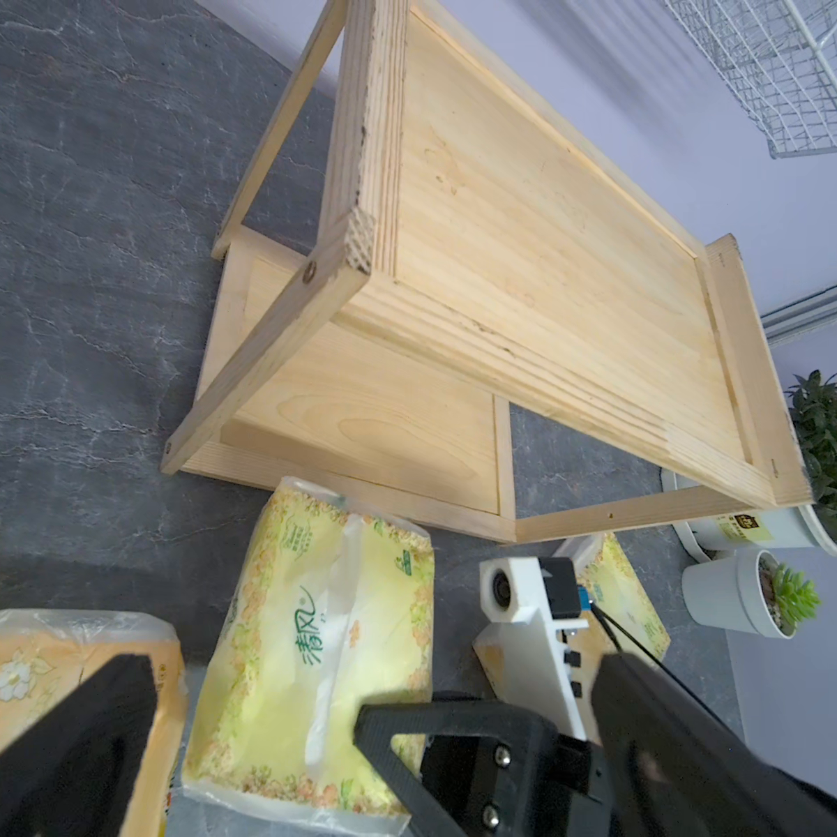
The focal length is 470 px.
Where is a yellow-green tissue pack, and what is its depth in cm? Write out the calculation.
Position in the image: (324, 646)
Opposite edges: (220, 635), (430, 681)
Size in the image = √((430 - 220)² + (681 - 635)²) = 215 px
True size ≈ 10.1 cm
Depth = focal length × true size / size in the image = 470 × 10.1 / 215 = 22.1 cm
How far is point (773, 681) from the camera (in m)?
0.610
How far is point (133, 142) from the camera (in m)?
0.353
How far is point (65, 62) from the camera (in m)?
0.342
